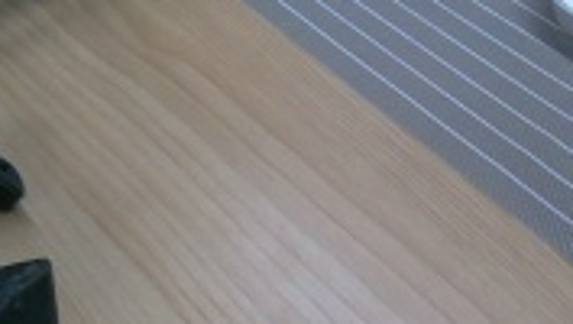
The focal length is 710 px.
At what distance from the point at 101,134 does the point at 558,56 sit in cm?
19.3

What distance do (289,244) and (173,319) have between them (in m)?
0.048

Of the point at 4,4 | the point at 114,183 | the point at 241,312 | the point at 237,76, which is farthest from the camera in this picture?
the point at 4,4

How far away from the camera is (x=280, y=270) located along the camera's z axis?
0.246 m

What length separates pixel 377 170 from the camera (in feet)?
0.881

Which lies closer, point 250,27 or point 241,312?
point 241,312

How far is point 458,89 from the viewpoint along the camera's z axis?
0.948 ft

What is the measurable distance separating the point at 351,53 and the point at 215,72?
5.9 centimetres

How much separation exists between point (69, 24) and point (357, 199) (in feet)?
0.566

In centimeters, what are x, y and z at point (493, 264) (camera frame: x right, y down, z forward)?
(7.1, 3.5, 23.5)

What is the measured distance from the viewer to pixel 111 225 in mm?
268

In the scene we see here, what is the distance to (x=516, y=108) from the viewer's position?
27.9 cm

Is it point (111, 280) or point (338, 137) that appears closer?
point (111, 280)

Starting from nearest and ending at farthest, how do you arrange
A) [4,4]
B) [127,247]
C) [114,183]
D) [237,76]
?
[127,247]
[114,183]
[237,76]
[4,4]

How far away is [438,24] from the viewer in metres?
0.316

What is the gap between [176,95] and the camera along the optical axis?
0.308 metres

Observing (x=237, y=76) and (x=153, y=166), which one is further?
(x=237, y=76)

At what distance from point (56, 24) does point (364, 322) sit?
214 millimetres

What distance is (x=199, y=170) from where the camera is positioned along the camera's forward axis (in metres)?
0.280

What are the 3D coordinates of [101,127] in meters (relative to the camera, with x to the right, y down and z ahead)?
(-0.076, -0.013, 0.302)

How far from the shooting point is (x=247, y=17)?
334 mm

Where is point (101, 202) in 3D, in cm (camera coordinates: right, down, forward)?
(-7.0, 1.6, 27.6)

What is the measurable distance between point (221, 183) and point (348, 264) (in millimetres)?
62
